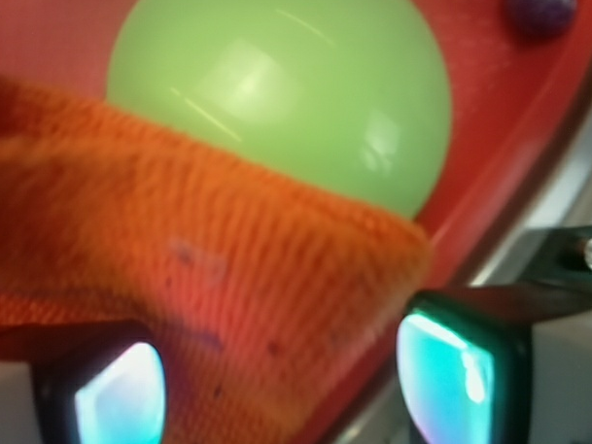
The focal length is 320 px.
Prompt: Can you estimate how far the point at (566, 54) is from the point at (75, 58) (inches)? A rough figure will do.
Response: 7

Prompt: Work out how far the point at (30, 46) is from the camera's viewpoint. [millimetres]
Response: 99

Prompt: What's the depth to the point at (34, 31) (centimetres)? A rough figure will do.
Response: 10

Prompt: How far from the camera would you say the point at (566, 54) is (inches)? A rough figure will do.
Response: 4

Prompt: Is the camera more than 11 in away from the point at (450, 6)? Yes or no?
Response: No.

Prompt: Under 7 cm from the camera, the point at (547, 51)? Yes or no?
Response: No.

